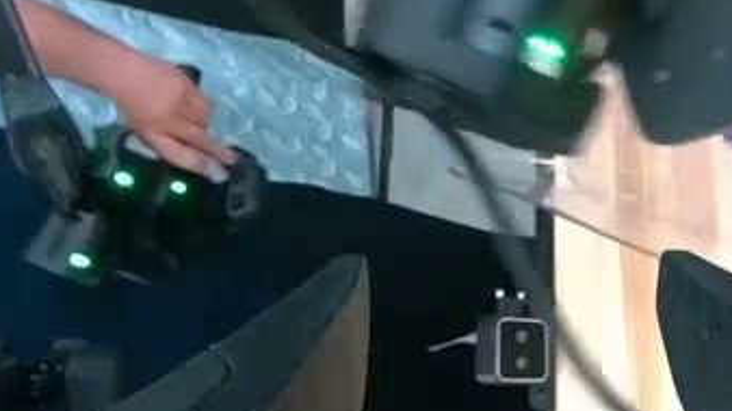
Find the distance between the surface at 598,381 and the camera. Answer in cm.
It's about 46.3 cm away.

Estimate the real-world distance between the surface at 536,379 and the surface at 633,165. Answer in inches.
About 6.4 in, straight-line.

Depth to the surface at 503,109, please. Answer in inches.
Around 7.4 in.

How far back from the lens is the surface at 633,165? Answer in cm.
Close to 46.2 cm.

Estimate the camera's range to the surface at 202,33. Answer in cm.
About 262.2 cm from the camera.

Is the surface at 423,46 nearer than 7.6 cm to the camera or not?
No

